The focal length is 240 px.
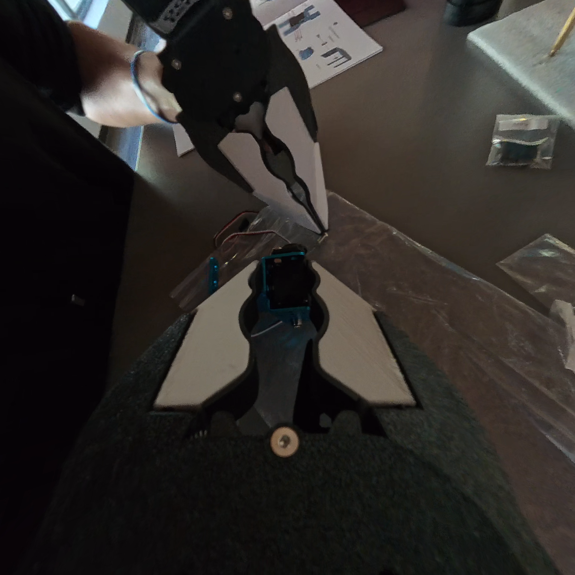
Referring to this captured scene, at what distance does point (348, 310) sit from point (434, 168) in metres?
0.194

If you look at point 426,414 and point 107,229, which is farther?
point 107,229

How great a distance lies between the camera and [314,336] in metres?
0.184

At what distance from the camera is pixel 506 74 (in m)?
0.228

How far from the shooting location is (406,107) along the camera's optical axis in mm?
248

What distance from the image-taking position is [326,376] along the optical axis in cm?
6.9

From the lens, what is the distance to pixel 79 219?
0.234m

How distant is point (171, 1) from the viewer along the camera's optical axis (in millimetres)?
123

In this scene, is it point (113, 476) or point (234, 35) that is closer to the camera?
point (113, 476)

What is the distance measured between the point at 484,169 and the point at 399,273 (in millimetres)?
115

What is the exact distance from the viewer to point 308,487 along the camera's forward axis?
0.045 meters

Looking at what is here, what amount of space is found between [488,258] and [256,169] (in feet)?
0.588

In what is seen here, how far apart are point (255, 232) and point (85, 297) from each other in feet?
0.549

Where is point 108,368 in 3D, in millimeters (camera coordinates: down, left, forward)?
(76, 166, 224)

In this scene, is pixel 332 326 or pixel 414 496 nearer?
pixel 414 496

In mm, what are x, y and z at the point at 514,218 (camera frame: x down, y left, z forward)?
(-50, -166, 176)

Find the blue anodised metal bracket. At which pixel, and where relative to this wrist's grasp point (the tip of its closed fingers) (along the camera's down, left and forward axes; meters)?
(266, 302), offset (0.024, 0.012, -0.006)

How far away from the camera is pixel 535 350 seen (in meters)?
0.144
